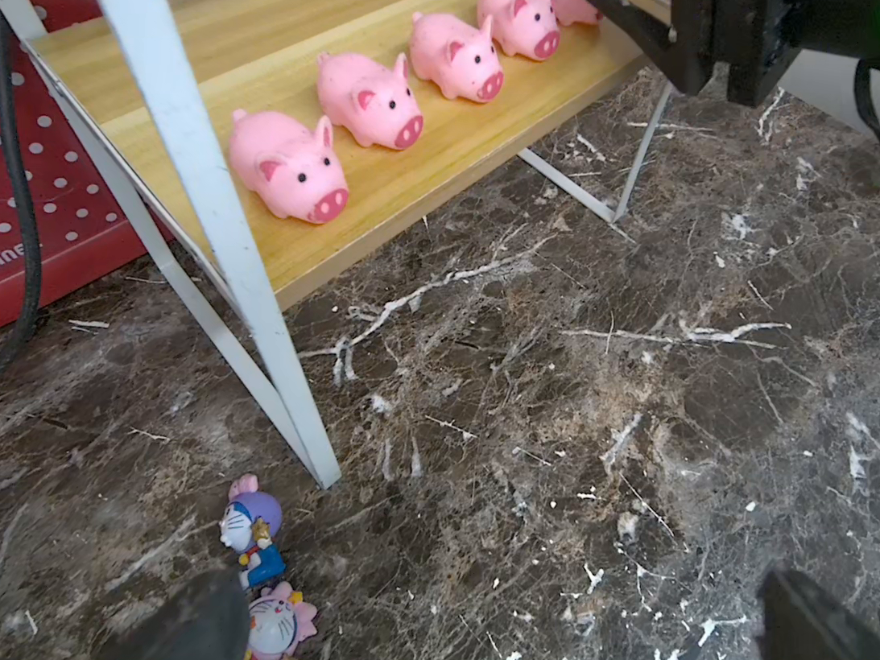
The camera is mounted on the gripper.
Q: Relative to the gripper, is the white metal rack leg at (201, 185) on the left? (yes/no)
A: Yes.
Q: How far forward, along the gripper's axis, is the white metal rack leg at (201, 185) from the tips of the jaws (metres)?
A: 0.075
